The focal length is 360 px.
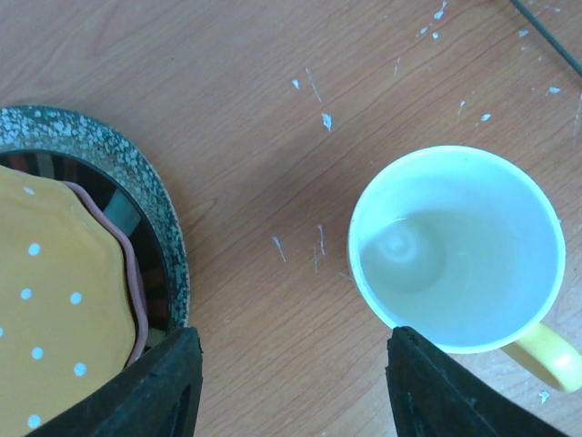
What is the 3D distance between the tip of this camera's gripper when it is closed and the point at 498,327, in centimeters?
9.4

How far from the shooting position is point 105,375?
0.647ft

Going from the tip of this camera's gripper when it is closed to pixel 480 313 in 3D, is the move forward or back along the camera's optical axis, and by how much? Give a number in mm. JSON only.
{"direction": "forward", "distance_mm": 63}

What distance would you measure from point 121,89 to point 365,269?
23.4 cm

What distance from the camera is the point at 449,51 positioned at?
0.833 feet

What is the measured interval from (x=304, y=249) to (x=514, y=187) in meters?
0.136

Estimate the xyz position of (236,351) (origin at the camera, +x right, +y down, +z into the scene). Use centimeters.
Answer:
(-3.5, 9.0, 24.2)

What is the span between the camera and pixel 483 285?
6.84 inches

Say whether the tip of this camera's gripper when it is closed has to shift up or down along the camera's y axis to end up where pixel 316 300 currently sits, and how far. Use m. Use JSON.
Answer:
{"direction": "down", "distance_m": 0.020}

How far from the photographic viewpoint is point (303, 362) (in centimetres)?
23.6

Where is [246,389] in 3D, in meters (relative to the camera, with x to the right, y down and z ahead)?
(-0.028, 0.114, 0.238)

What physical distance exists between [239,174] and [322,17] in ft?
0.447

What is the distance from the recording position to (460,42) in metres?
0.254

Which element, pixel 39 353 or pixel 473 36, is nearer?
pixel 39 353

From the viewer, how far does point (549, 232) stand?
0.136m

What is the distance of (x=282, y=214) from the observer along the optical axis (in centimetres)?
25.2

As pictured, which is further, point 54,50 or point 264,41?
point 54,50

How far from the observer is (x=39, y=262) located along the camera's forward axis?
214 millimetres

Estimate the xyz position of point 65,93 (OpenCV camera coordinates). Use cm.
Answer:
(-18.2, -10.4, 28.9)

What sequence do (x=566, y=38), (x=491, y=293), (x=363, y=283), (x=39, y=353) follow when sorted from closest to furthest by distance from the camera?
1. (x=363, y=283)
2. (x=491, y=293)
3. (x=39, y=353)
4. (x=566, y=38)

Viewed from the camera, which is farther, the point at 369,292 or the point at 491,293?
the point at 491,293

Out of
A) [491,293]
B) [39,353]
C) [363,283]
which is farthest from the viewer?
[39,353]

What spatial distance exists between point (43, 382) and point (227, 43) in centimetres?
26.1

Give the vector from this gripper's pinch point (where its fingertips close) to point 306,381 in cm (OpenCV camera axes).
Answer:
(1.0, 7.2, 13.9)

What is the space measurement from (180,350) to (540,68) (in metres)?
0.291

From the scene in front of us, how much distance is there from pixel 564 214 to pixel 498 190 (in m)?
0.120

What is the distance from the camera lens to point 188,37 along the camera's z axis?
0.282m
